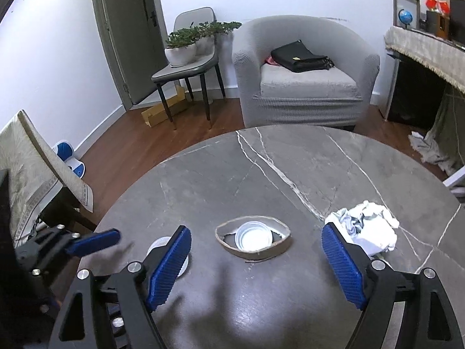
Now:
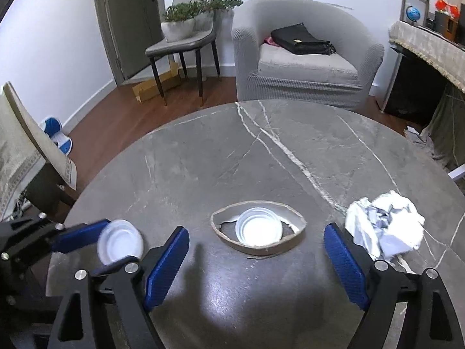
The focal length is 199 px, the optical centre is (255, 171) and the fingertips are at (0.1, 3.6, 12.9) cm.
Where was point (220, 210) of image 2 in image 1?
[222, 224]
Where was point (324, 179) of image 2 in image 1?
[311, 195]
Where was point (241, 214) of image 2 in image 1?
[239, 227]
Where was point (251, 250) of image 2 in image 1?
[247, 254]
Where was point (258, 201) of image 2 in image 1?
[253, 216]
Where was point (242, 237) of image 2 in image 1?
[240, 245]
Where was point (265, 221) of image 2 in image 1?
[259, 232]
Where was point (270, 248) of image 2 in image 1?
[261, 252]
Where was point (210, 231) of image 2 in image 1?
[215, 242]
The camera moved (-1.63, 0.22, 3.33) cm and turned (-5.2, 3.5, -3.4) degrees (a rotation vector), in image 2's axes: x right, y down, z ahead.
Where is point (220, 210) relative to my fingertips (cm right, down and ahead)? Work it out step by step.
In image 1: (222, 224)
Lens distortion: too large to triangulate
Depth by eye: about 14.2 cm
Right of the camera = (x - centre x) * depth / focal length = (220 - 255) * 14.2 / 199 = -2.5 cm
Down from the camera = (y - centre y) * depth / focal length = (210 - 171) * 14.2 / 199 = 2.8 cm
From the fingertips = (right, down, depth) - fingertips = (-2.5, 2.8, 14.2) - (0.1, 3.6, 12.9) = (-2.6, -0.8, 1.3) cm
Would the fingertips close on that exact spot? maybe
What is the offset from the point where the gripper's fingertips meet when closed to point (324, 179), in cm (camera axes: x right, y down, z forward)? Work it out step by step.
In image 1: (311, 195)
Lens distortion: small
With the camera's turn undone = (311, 195) rotated by (5.2, -3.5, 3.4) degrees = (297, 179)
Shift in x = 297 - 324 = -27 px
Pixels from centre = 297 - 255 = 42 px
Depth = (focal length * move right - pixels from centre * move ahead) / shift = (199 * (-1.63) - 42 * 3.33) / (-27) = (-324.37 - 139.86) / (-27) = -464.23 / (-27) = 17.2 cm
Right of the camera: about 6.2 cm
Down from the camera: about 0.7 cm
From the fingertips = (right, down, depth) - fingertips = (6.2, 0.7, 17.2) - (0.1, 3.6, 12.9) = (6.1, -2.9, 4.3) cm
Would the fingertips close on that exact spot? no
